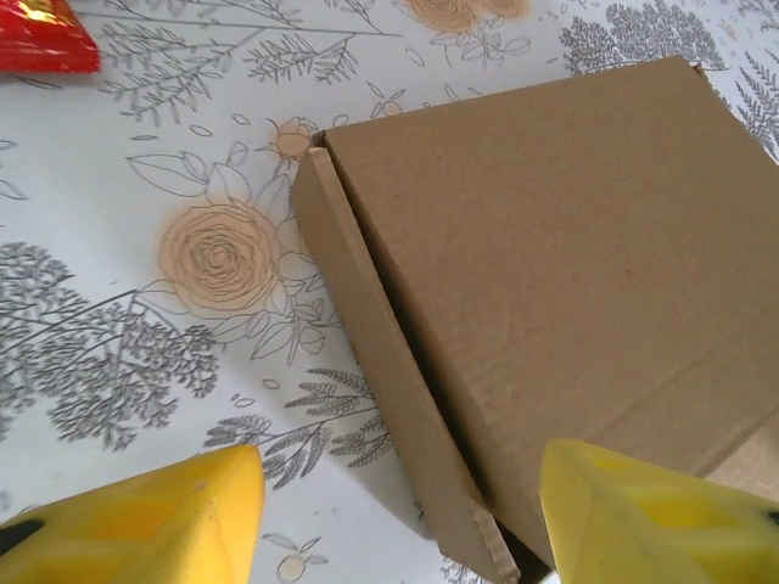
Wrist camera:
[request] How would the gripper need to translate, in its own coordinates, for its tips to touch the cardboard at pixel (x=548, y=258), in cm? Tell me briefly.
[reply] The move is 5cm to the right, 2cm up and 7cm forward.
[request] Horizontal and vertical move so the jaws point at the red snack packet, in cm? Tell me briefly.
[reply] I'd say 11cm to the left and 8cm up.
